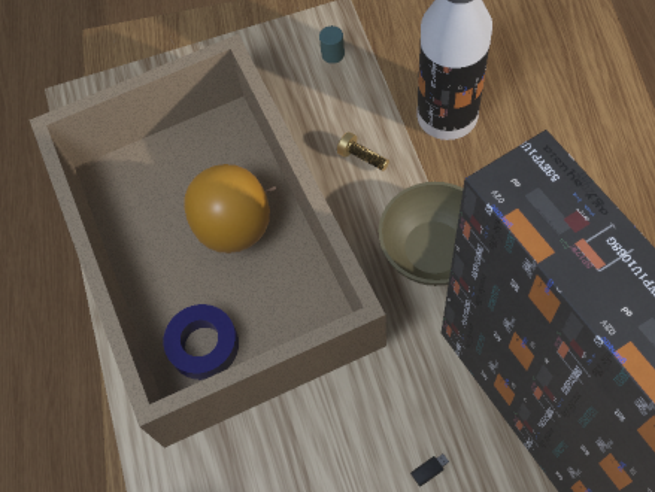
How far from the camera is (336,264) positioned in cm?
68.5

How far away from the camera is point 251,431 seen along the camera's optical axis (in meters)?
0.68

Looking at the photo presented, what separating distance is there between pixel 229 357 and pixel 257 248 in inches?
4.28

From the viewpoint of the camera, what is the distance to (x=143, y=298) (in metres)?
0.73

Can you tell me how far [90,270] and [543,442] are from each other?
0.37 metres

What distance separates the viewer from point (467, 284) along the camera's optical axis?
567 mm

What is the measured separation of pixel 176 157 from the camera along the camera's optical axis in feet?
2.60

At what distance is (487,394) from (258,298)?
20.7 cm

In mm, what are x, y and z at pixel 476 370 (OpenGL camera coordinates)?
(118, -98, -665)

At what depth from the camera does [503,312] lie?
533mm

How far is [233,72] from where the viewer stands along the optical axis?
2.564 ft

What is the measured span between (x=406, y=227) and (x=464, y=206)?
0.811ft

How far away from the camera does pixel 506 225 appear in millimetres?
455

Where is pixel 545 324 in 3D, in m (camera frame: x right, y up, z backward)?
(0.123, -0.044, -0.479)

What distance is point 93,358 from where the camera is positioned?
1584 mm

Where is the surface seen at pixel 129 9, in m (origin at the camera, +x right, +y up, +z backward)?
(-0.459, 0.546, -1.944)
